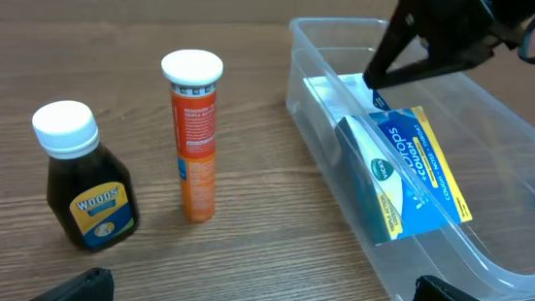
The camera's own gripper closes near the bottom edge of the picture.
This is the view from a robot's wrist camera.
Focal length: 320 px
the container at [501, 253] horizontal offset from tool tip: 21.2 cm right
fingertip approach offset of the bottle at [91, 199]: 10.1 cm
the container at [501, 253] axial distance ahead of gripper: 14.8 cm
lateral gap from the jaws to the bottle at [91, 199]: 10.8 cm left
